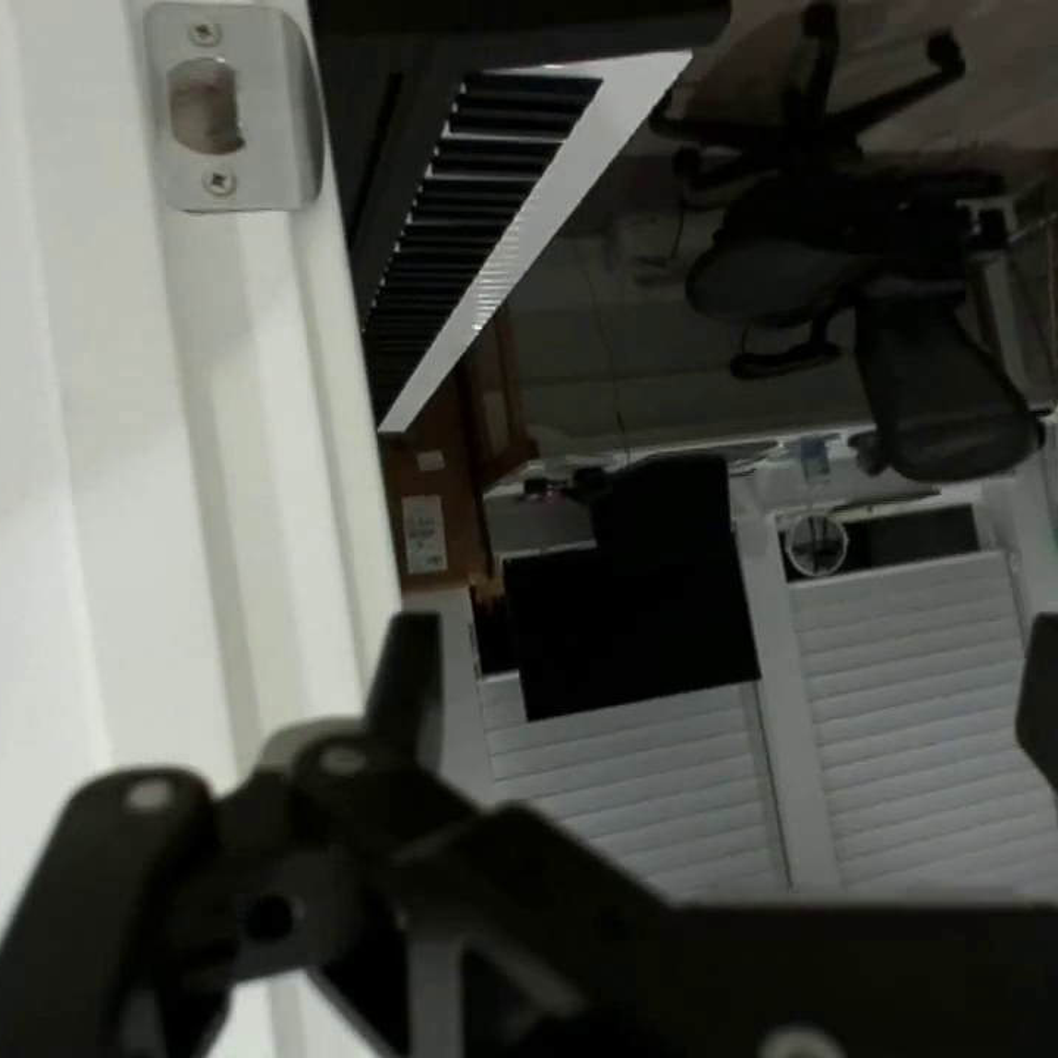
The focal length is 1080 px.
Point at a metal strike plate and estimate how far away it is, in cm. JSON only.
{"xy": [272, 112], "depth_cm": 28.2}
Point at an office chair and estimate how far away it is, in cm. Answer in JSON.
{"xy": [938, 397], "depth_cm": 246.5}
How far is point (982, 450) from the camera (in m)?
2.482
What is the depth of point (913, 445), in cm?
245.7
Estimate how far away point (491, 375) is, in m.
3.012
